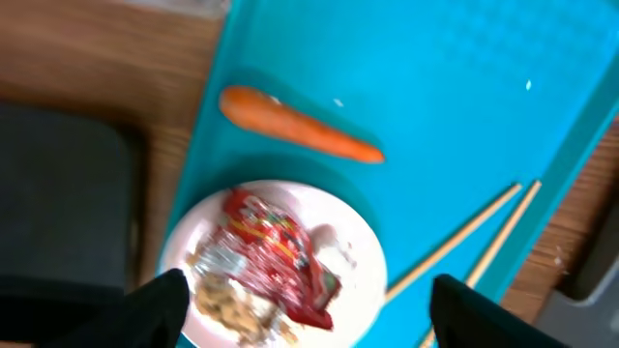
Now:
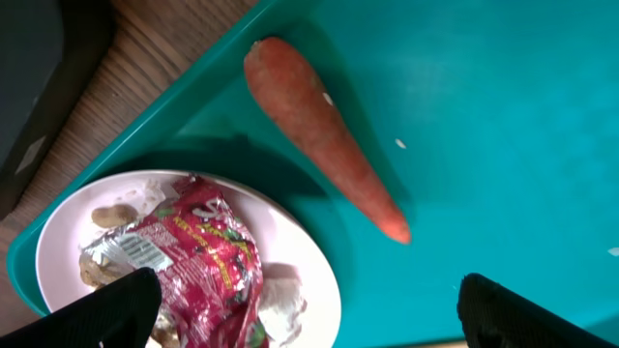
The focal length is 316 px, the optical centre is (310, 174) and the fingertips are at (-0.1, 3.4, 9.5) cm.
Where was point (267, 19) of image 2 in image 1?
[218, 80]
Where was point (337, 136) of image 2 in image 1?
[293, 117]
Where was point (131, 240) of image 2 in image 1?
[215, 253]
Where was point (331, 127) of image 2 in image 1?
[287, 114]
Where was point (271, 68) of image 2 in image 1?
[234, 102]
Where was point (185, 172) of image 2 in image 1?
[223, 191]
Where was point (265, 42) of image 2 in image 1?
[223, 91]
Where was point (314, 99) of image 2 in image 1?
[267, 103]
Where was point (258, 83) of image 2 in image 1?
[233, 114]
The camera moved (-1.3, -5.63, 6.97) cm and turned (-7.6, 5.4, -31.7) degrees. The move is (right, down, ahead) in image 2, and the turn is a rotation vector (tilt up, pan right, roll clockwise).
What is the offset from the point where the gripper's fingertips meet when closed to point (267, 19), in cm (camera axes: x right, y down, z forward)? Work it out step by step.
Same point in image 1: (218, 80)
Lens distortion: small
Corrected for the turn = (218, 80) rotated by (7.6, -5.4, 31.7) degrees = (261, -15)
Shift in y = -15 - 19 = -34 px
Pixels from centre = -15 - 174 = -189 px
Depth = (focal length · move down - pixels from centre · move ahead) / shift = (316 · (-5.63) - (-189) · 6.97) / (-34) = (-1779.08 - (-1317.33)) / (-34) = -461.75 / (-34) = 13.6 cm
Right of the camera = (x - centre x) · depth / focal length = (267 - 310) · 13.6 / 316 = -1.9 cm
Down from the camera = (y - centre y) · depth / focal length = (19 - 174) · 13.6 / 316 = -6.7 cm
Offset = (right, down, depth) - fingertips = (-1.9, -6.7, 13.6) - (-0.1, 3.4, 9.5) = (-1.8, -10.1, 4.1) cm
Would closing now pinch that exact spot? no
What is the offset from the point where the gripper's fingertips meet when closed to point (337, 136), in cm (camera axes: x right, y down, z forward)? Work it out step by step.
Same point in image 1: (293, 117)
Lens distortion: small
Corrected for the turn = (293, 117) rotated by (7.6, -5.4, 31.7) degrees = (309, 65)
Shift in y = 65 - 136 = -71 px
Pixels from centre = 65 - 174 = -109 px
Depth = (focal length · move down - pixels from centre · move ahead) / shift = (316 · (-5.63) - (-109) · 6.97) / (-71) = (-1779.08 - (-759.73)) / (-71) = -1019.35 / (-71) = 14.4 cm
Right of the camera = (x - centre x) · depth / focal length = (337 - 310) · 14.4 / 316 = 1.2 cm
Down from the camera = (y - centre y) · depth / focal length = (136 - 174) · 14.4 / 316 = -1.7 cm
Offset = (right, down, depth) - fingertips = (1.2, -1.7, 14.4) - (-0.1, 3.4, 9.5) = (1.3, -5.1, 4.9) cm
Would closing now pinch that exact spot? no
